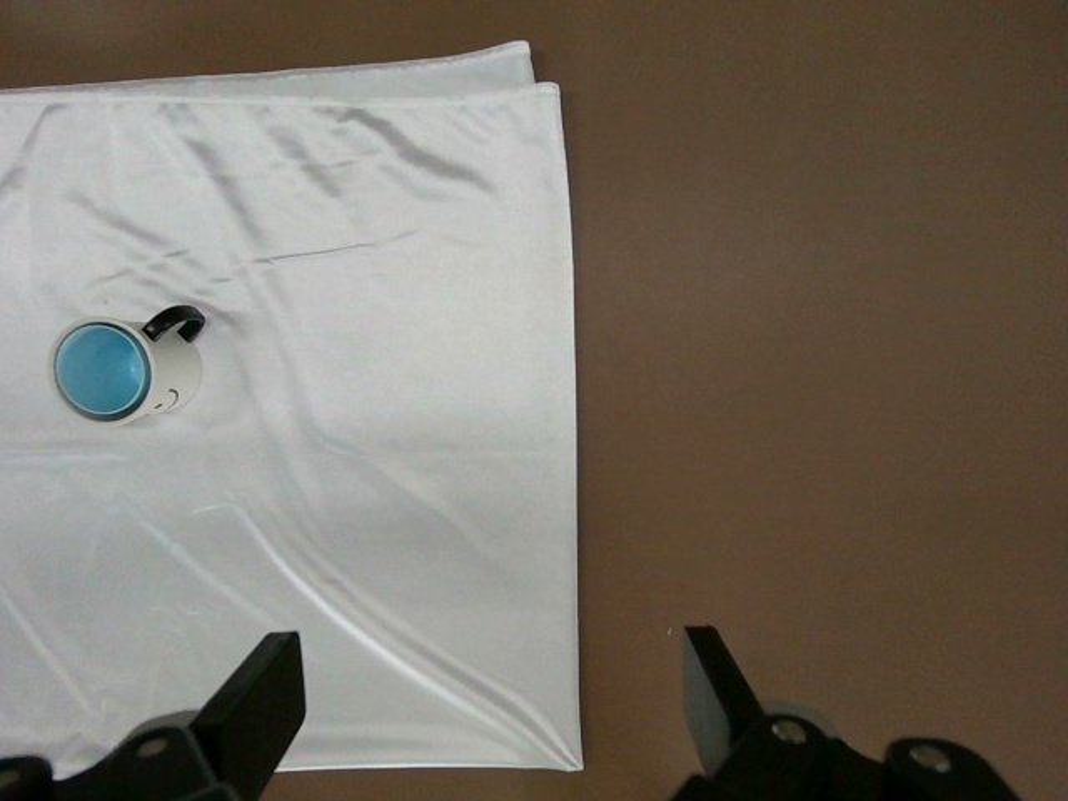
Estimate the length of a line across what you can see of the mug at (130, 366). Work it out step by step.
Real size ≈ 8.3 cm
Opposite edges: (124, 321), (138, 417)
Size in the image = √((138 - 124)² + (417 - 321)²) = 97 px
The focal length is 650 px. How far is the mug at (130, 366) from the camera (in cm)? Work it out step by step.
Distance from the camera = focal length · real size / size in the image = 650 · 8.3 / 97 = 55.6 cm
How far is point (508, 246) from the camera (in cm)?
61.3
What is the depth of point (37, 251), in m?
0.629
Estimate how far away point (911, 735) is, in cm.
65.7
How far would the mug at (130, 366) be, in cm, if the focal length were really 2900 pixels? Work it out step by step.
Distance from the camera = focal length · real size / size in the image = 2900 · 8.3 / 97 = 248.1 cm
